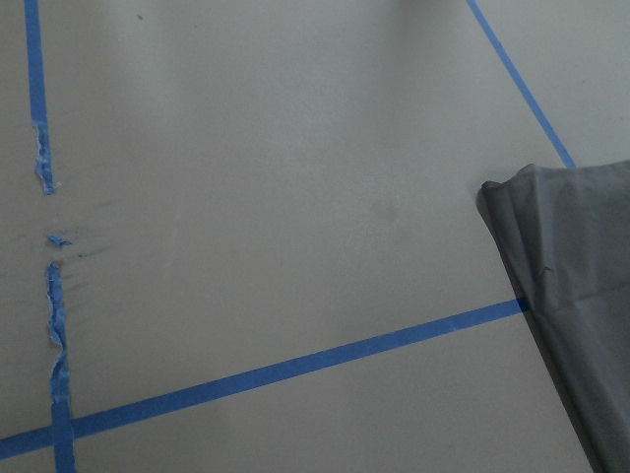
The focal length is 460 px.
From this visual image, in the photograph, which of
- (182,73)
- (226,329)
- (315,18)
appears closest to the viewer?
(226,329)

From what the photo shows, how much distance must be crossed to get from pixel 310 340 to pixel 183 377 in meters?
0.077

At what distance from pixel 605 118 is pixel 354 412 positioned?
1.185 feet

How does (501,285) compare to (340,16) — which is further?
(340,16)

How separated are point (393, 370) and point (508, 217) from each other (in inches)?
5.97

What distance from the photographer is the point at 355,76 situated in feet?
1.265

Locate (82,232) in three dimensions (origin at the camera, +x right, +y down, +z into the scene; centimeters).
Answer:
(-14.5, -0.4, 28.4)

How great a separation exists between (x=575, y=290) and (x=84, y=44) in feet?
1.339

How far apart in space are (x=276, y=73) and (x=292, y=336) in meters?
0.214

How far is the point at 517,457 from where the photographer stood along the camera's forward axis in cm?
27.4

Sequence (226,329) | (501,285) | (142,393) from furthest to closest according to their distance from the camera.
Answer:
(501,285)
(226,329)
(142,393)

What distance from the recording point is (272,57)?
37.7cm

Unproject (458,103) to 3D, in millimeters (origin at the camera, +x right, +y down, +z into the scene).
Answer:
(123, -116, 394)

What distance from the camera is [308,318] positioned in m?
0.287

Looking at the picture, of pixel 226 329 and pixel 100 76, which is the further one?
pixel 100 76

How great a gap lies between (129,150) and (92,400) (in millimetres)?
163

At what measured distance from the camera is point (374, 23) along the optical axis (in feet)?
1.375

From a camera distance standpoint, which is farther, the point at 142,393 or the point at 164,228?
the point at 164,228

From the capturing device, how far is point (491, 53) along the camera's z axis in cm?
43.2

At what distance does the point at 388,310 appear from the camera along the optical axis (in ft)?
0.982

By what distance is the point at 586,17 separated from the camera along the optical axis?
489 mm

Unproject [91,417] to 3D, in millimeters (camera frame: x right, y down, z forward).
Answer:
(-119, 94, 242)

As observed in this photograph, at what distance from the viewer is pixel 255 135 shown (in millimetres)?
340
